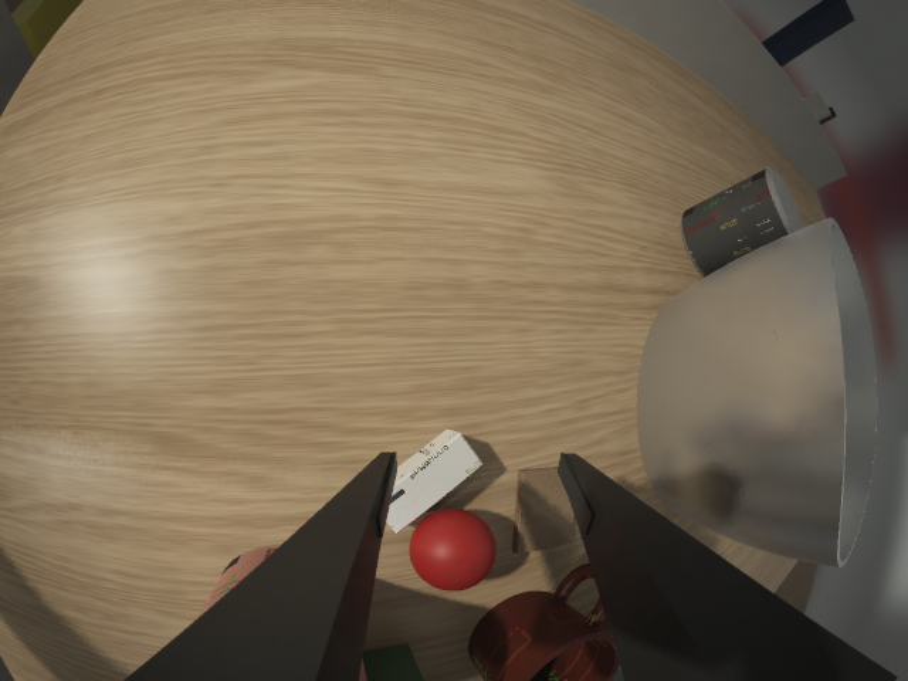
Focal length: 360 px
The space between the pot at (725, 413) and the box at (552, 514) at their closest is 6.0 cm.
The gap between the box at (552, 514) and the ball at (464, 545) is 2.6 cm.
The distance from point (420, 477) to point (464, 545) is 3.7 cm.
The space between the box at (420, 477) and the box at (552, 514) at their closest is 3.2 cm.
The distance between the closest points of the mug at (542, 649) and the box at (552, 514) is 1.7 cm.
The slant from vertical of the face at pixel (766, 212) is 0°.
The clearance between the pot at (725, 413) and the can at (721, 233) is 0.6 cm.
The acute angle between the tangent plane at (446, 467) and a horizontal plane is 0°.
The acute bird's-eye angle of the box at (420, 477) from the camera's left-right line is 37°.
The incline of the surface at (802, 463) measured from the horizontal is 89°.
